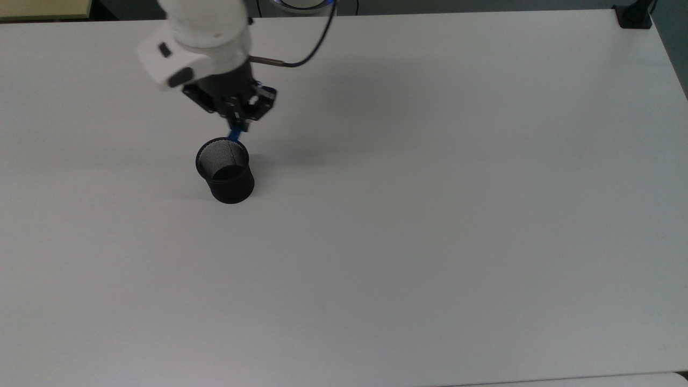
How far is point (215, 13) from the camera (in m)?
0.488
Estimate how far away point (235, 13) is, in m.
0.519
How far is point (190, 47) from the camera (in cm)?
53.0
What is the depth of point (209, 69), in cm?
55.5
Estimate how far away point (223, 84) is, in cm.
59.9
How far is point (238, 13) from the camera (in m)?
0.525
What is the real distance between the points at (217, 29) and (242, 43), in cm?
4.4
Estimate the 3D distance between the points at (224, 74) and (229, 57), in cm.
3.8
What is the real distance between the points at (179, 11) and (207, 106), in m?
0.230
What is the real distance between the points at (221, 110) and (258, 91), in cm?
8.0
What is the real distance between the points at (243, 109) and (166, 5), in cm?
21.8
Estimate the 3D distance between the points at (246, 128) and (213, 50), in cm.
21.9
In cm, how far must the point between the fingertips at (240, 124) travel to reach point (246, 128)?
1.9
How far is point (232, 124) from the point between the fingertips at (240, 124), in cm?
1.9
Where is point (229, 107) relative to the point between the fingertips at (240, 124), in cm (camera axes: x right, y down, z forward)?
-0.7, -2.0, -4.1
